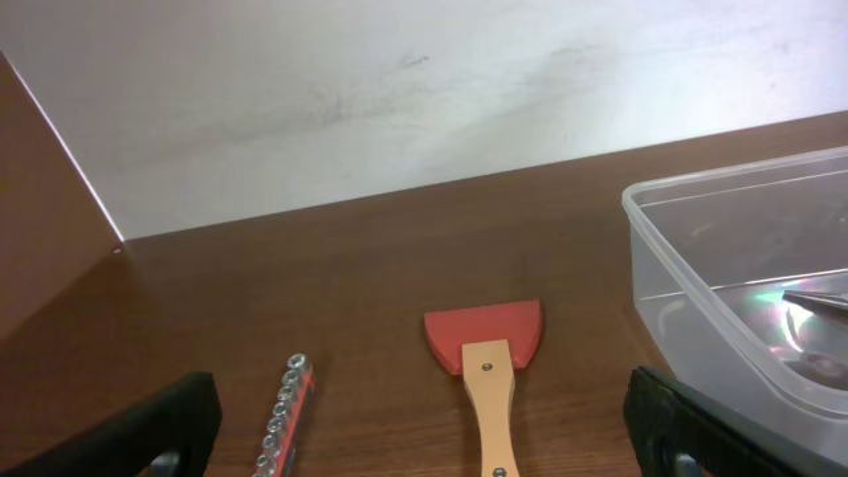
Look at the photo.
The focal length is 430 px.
### Were the orange-bladed scraper at x=484, y=338 moved across to the gripper's other side, would it appear left of the gripper in the image?
Yes.

### Suppose the picture is rotated 360 degrees. Which side of the gripper would the orange-bladed scraper at x=484, y=338 then be on, left or right?
Right.

